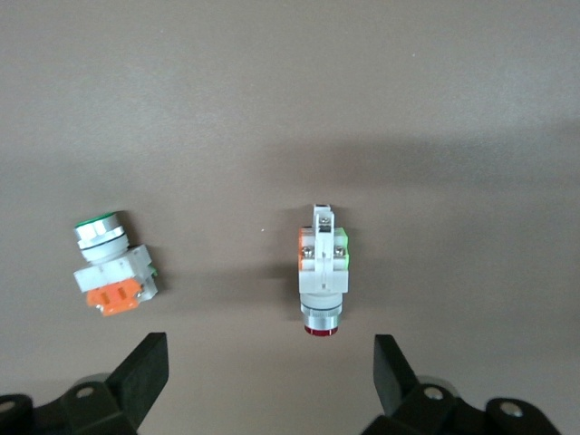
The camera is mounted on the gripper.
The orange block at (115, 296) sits 23 cm from the camera.
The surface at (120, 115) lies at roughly 23 cm from the camera.
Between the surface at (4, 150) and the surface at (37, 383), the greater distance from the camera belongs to the surface at (37, 383).
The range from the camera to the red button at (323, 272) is 21 cm.
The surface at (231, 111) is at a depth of 23 cm.
